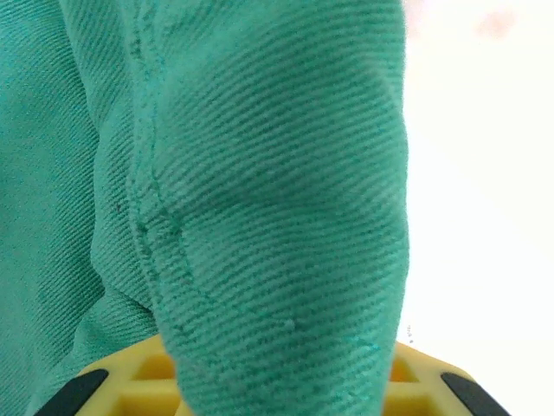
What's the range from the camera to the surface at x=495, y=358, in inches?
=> about 4.8 inches
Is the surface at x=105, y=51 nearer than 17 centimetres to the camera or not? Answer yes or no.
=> yes
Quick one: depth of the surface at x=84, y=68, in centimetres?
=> about 10.2 centimetres
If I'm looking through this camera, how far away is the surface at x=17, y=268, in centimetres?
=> about 11.7 centimetres
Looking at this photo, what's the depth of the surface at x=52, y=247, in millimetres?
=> about 110 millimetres
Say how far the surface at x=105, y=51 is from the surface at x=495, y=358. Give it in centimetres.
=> about 16.5 centimetres
